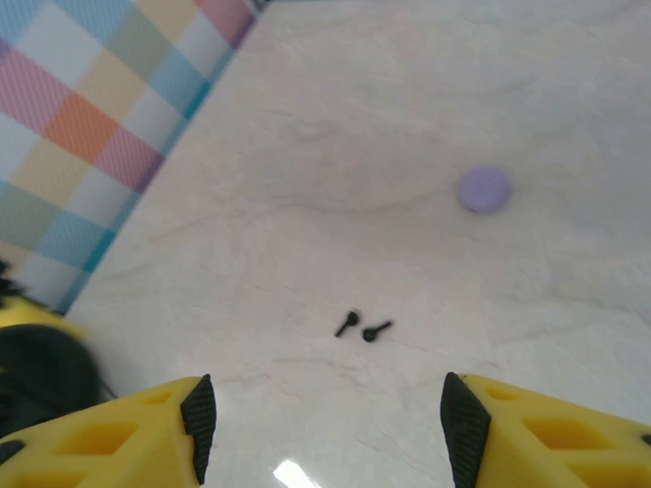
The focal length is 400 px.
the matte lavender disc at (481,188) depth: 41 centimetres
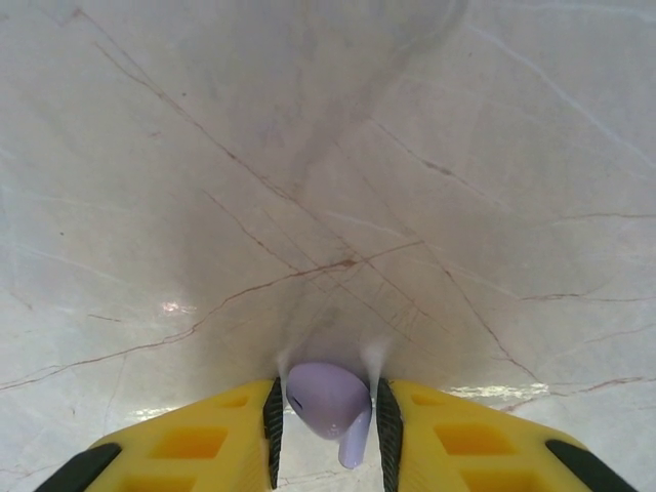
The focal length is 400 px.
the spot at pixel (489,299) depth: 8 centimetres
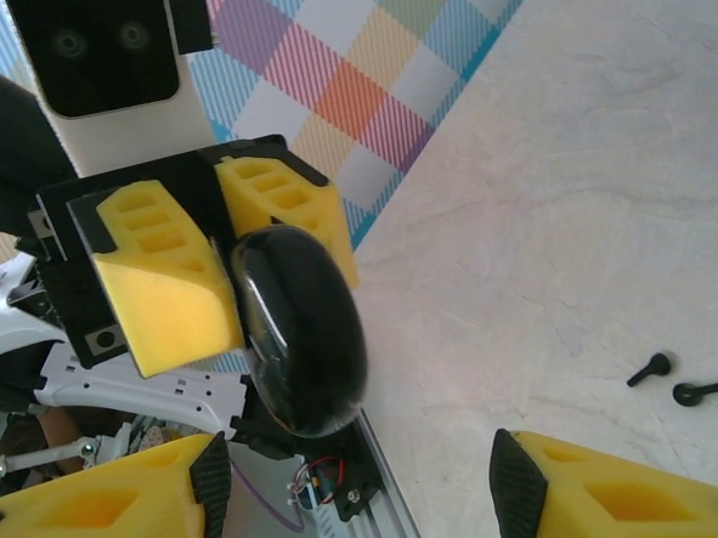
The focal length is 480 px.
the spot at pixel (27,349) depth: 43 centimetres
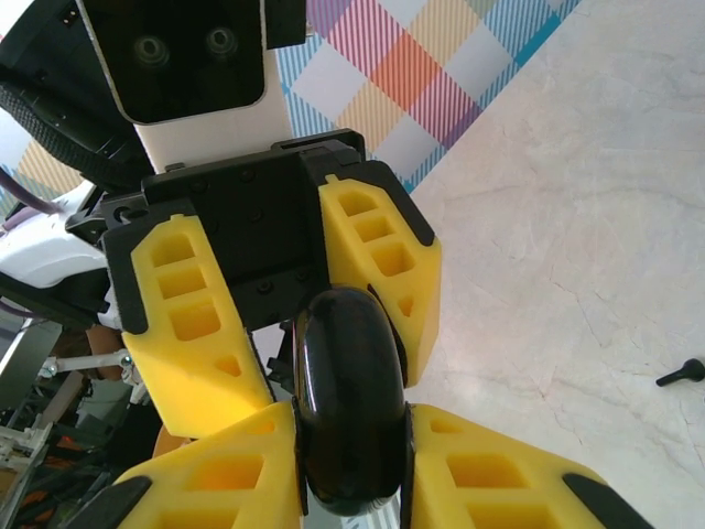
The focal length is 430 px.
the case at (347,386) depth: 8 centimetres
